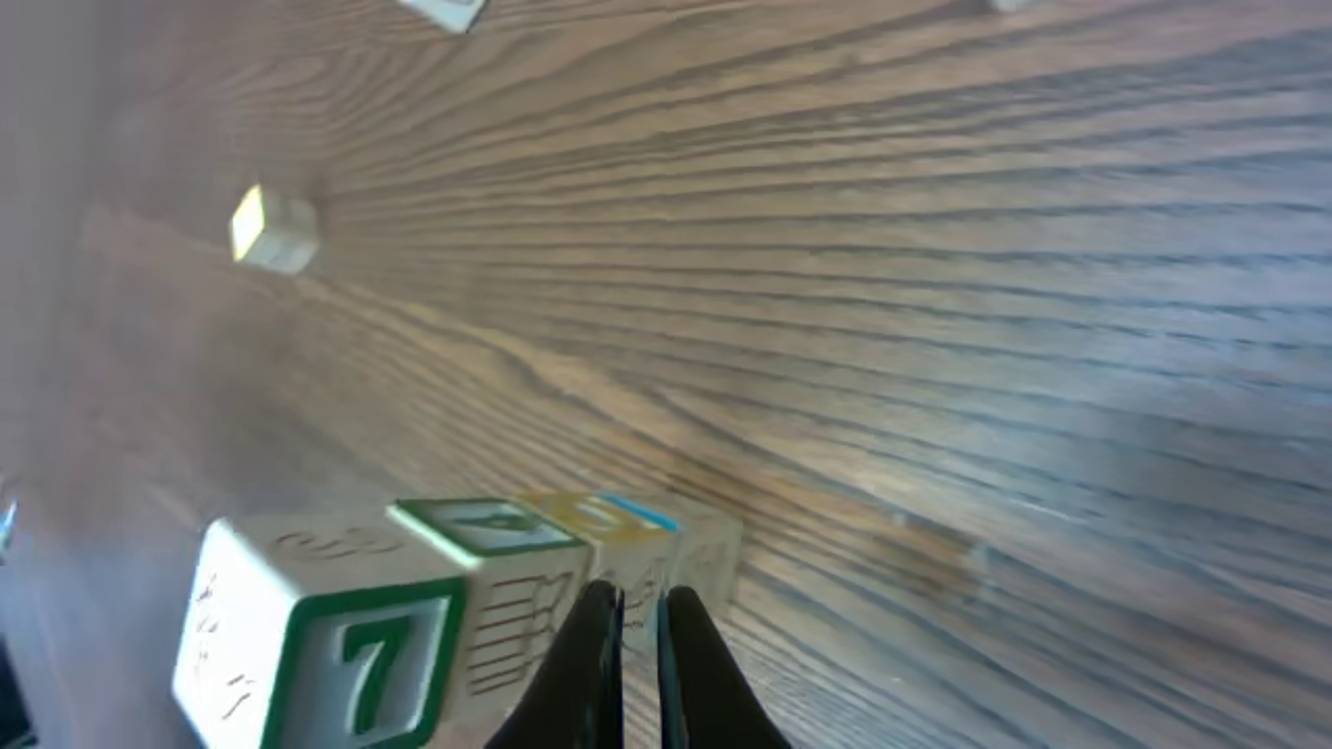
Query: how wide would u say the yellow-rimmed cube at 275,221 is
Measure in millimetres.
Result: 45 millimetres
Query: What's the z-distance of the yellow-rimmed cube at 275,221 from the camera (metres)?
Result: 0.337 metres
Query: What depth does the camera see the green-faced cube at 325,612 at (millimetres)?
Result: 91 millimetres
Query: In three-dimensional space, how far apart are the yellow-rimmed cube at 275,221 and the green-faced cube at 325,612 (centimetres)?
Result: 30.6 centimetres
